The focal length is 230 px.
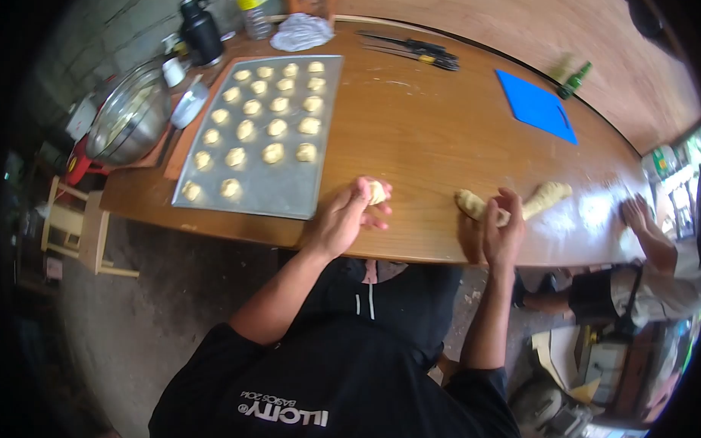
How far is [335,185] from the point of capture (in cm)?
43.4

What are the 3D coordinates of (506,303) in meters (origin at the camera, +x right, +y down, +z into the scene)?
(0.283, 0.156, 0.335)

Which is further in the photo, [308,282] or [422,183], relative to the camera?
[422,183]

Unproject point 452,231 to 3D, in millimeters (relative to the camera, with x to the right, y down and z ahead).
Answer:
(201, 26, 432)

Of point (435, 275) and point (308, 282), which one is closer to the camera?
point (308, 282)

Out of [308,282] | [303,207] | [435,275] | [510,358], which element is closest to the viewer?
[308,282]

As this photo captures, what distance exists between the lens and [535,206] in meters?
0.425

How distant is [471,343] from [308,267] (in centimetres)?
34.7

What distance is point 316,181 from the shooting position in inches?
16.43

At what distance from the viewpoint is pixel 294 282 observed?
328 millimetres

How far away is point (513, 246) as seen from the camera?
325 mm

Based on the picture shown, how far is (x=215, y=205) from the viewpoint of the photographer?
1.359 ft

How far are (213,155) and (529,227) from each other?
0.742 m

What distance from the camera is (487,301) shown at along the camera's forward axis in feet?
1.155

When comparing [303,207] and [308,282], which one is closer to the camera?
[308,282]

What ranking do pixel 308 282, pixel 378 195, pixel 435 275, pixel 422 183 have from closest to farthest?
pixel 378 195 → pixel 308 282 → pixel 422 183 → pixel 435 275

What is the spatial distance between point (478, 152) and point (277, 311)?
53.8 cm

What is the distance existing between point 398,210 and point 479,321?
27.2cm

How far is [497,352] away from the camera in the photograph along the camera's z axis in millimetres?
324

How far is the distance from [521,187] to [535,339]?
126.5 centimetres

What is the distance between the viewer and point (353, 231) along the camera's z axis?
31.5cm

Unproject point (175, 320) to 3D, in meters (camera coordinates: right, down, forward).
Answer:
(-1.217, 0.705, 1.165)

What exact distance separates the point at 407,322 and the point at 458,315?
0.698 m
